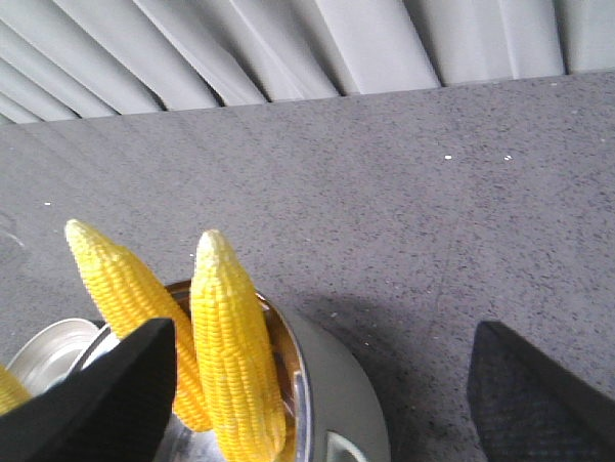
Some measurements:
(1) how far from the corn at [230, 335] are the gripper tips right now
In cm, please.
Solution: 18.4 centimeters
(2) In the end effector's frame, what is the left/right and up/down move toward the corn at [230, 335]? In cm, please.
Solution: 5.4 centimeters to the left, then 9.0 centimeters down
